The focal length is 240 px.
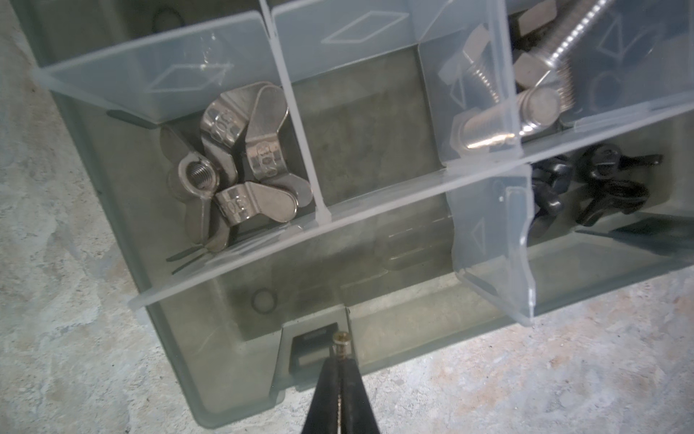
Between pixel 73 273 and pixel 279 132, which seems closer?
pixel 279 132

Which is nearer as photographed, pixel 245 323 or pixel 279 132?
pixel 279 132

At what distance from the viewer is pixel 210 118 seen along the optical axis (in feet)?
0.36

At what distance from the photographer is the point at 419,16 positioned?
0.337 feet

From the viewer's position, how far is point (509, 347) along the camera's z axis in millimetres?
165

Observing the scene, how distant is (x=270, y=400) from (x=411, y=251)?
0.10 m

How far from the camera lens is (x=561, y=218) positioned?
0.15 metres

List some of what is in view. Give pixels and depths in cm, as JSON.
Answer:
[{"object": "silver wing nuts", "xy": [232, 165], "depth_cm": 12.2}, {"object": "latch", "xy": [308, 340], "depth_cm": 12.7}]

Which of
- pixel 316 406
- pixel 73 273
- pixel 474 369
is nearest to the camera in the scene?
pixel 316 406

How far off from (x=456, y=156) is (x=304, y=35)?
8.5cm

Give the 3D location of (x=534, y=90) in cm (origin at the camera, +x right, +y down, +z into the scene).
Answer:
(7.4, -4.9, 8.9)

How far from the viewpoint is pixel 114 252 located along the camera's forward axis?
137mm

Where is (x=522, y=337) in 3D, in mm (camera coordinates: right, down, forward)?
(129, 67, 165)

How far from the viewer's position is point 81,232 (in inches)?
5.27

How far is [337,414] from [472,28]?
130 mm

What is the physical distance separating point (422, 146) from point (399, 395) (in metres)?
0.15

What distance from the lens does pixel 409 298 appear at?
0.502 ft

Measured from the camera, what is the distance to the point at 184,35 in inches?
2.92
